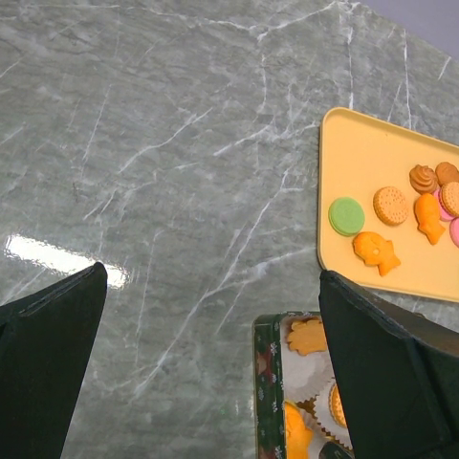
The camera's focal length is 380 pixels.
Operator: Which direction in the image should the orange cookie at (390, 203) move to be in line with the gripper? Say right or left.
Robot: left
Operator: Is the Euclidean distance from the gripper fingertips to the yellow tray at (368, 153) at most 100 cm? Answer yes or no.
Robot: yes
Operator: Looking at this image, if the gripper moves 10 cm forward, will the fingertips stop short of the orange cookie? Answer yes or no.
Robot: yes
